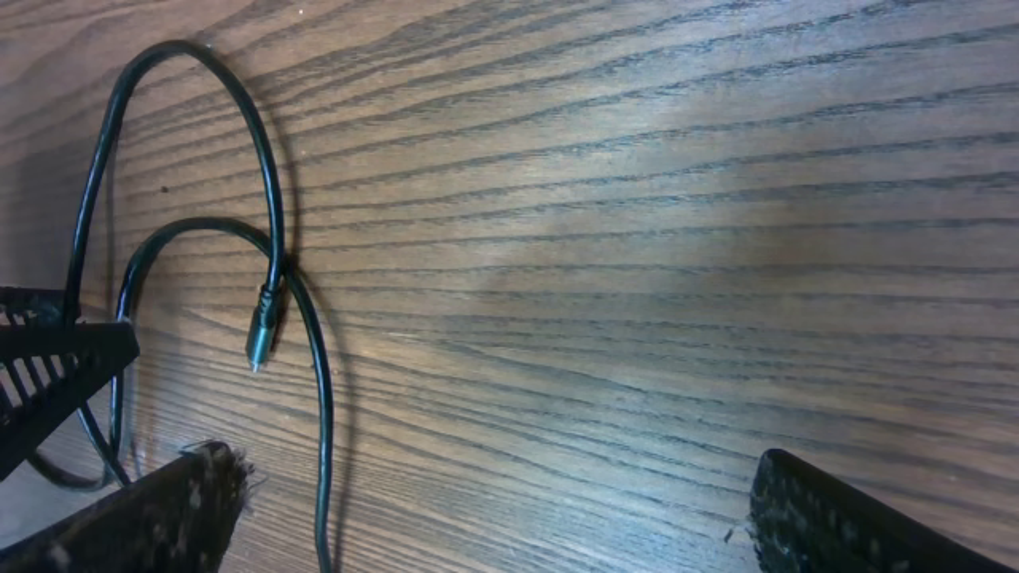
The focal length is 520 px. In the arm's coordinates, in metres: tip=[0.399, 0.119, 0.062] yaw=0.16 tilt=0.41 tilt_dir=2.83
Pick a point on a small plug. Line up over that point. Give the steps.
Small plug: at (266, 311)
Where the gripper would land: (589, 346)
Offset right in the picture ≈ -0.126 m
Offset up in the picture ≈ -0.002 m
Picture right, in the arm's axes = (cos(yaw), sin(yaw)) = (cos(0.16), sin(0.16)) = (0.987, 0.159)
Picture up, in the arm's axes = (-sin(yaw), cos(yaw)) = (-0.159, 0.987)
Move = offset right · picture right + offset up · picture up = -0.126 · (0.987, 0.159) + (-0.002) · (-0.159, 0.987) = (-0.124, -0.022) m
Target = tip + move = (0.399, 0.119) + (-0.124, -0.022) = (0.275, 0.097) m
Length of the move = √((-0.124)² + (-0.022)²) = 0.126 m
Lined up before the move (within 0.02 m)? 0.126 ≥ 0.02, so no
